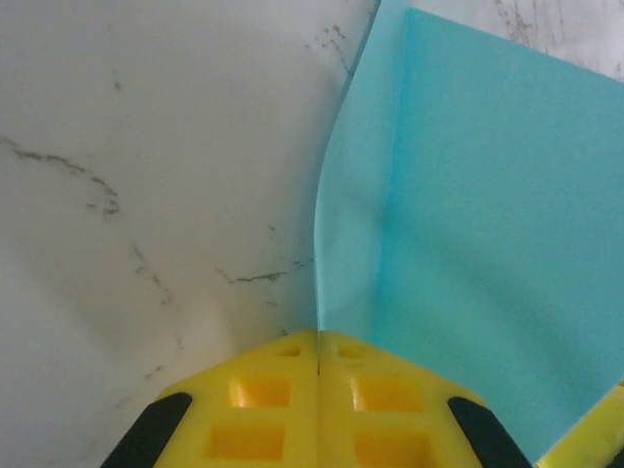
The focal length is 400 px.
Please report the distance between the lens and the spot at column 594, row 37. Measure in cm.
20.1 cm.

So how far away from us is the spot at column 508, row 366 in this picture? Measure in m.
Somewhere near 0.099 m.

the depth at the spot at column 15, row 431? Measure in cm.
Approximately 6.2 cm.

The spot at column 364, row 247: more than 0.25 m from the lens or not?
No.

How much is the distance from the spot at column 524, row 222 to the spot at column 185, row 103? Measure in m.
Roughly 0.076 m in a straight line.

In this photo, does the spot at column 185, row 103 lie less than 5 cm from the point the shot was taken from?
No.

